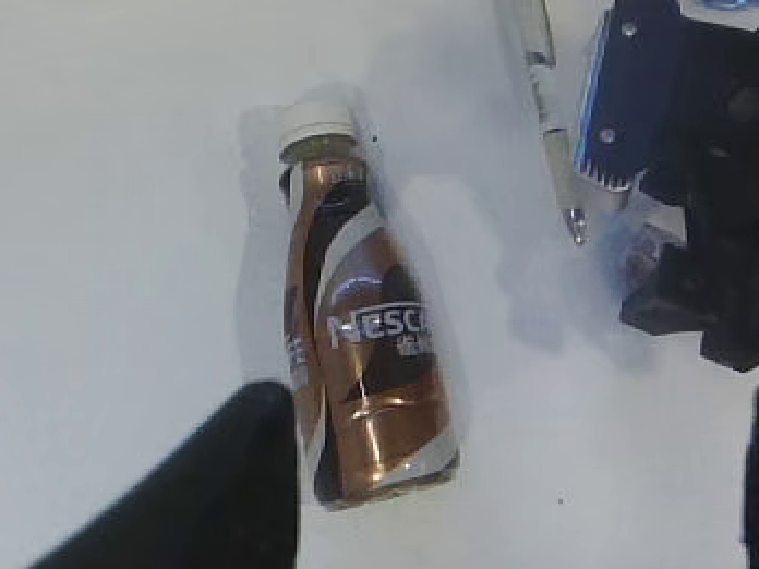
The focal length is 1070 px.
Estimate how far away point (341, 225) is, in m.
0.432
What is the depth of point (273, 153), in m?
0.481
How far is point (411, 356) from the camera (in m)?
0.415
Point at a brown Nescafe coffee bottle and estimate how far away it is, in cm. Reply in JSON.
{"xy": [365, 373], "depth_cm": 40.6}
